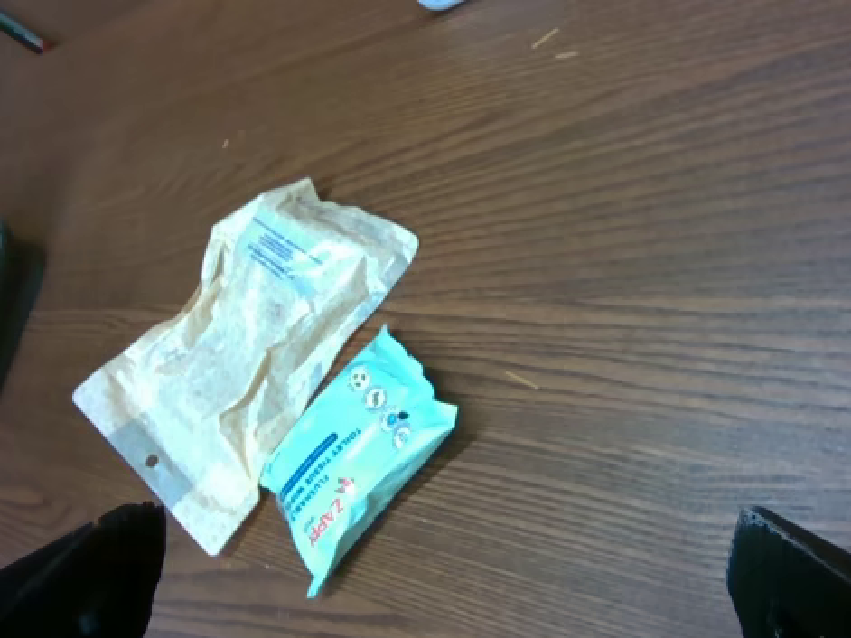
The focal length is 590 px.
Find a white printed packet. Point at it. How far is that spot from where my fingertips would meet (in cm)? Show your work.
Where the fingertips would meet: at (441, 537), depth ≈ 9.5 cm
White printed packet: at (192, 403), depth ≈ 38.3 cm
Ahead = object depth - fingertip depth = 38.3 - 9.5 = 28.8 cm
Right of the fingertips ≈ -16.4 cm
Down from the fingertips ≈ 1.9 cm
Total distance = √(ahead² + right² + down²) = √(28.8² + (-16.4)² + 1.9²) = 33.2 cm
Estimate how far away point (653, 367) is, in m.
0.264
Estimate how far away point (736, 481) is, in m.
0.234
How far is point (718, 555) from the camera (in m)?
0.230
